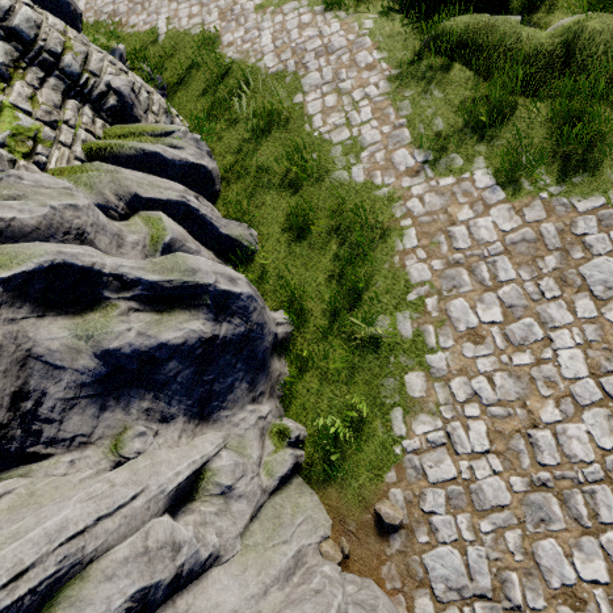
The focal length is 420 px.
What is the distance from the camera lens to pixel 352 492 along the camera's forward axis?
17.4ft

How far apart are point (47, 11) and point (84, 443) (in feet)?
25.2

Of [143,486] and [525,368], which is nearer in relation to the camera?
[143,486]

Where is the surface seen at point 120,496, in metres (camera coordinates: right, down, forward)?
(-1.54, 1.54, 3.44)

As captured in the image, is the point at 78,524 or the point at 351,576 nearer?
the point at 78,524

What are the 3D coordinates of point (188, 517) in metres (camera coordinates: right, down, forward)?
(-1.17, 2.05, 4.18)

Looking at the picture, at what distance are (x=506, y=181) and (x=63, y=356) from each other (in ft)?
19.6

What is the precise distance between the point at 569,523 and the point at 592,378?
159cm

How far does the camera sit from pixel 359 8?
9.05m

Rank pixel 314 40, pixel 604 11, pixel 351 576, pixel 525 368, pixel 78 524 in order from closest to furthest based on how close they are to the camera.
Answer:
pixel 78 524
pixel 351 576
pixel 525 368
pixel 604 11
pixel 314 40

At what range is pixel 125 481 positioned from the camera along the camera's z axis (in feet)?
11.9

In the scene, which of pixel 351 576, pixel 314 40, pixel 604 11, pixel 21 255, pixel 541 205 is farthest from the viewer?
pixel 314 40

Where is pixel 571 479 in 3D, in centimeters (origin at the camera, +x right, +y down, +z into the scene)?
(287, 187, 496)

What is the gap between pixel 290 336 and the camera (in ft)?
19.5

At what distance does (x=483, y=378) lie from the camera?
542cm

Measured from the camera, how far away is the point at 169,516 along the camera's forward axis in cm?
392

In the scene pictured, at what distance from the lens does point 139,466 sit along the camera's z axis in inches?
153

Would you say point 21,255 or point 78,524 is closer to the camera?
point 78,524

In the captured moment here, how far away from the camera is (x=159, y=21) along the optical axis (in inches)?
430

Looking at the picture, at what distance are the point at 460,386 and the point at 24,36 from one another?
7.94 m

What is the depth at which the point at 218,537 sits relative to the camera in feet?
14.1

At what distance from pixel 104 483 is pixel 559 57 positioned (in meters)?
8.00

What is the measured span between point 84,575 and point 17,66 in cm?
674
